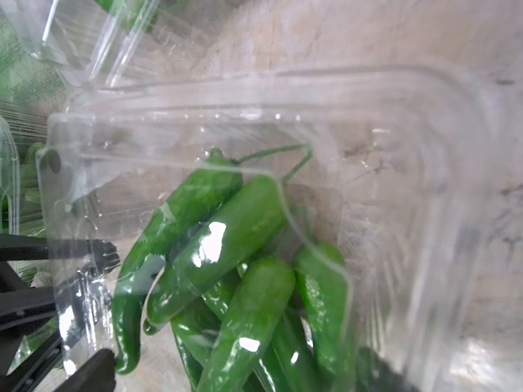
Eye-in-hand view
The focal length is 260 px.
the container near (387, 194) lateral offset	6.2 centimeters right
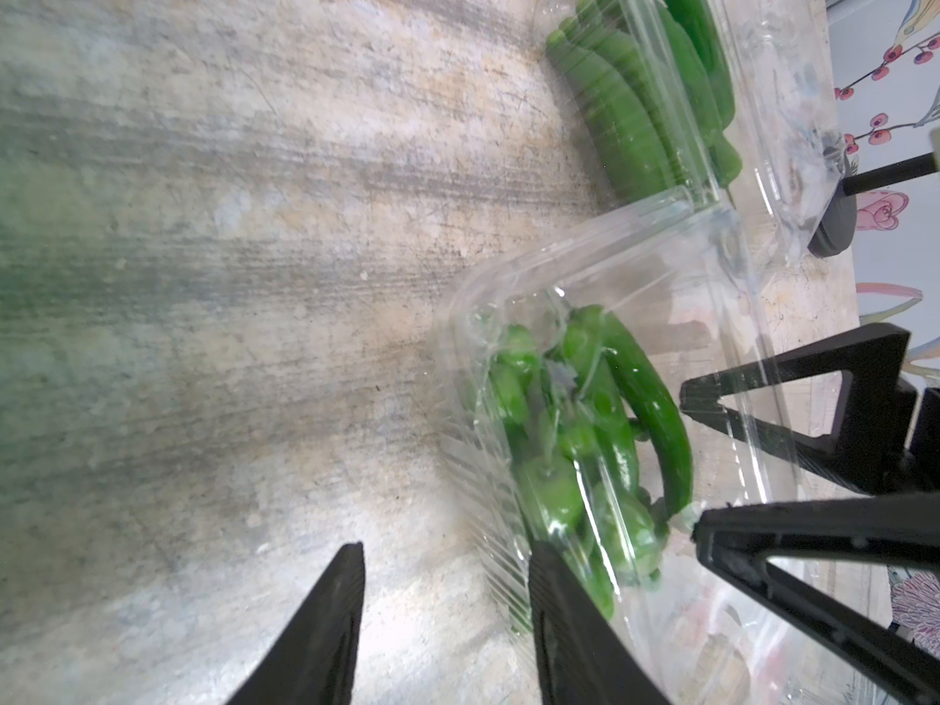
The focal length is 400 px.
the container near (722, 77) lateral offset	14.1 centimeters right
